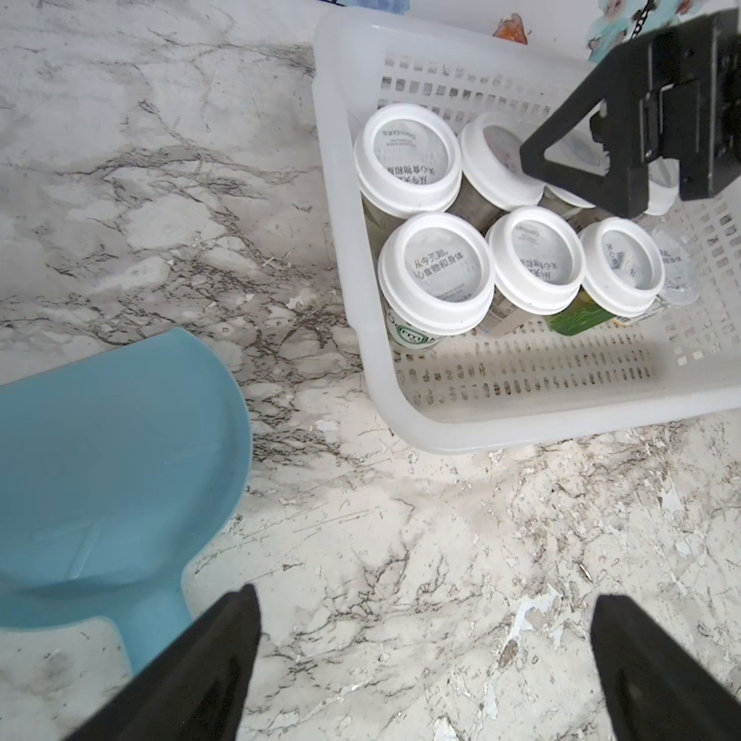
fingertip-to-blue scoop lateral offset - Left 7.3 inches.
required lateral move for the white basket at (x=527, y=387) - Right.
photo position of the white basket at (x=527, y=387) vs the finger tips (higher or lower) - Higher.
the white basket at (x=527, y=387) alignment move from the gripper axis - Right 3.3 inches and down 2.8 inches.
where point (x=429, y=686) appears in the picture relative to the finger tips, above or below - Below.
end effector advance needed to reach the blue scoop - 4.4 inches.
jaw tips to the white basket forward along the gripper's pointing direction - 9.3 inches.
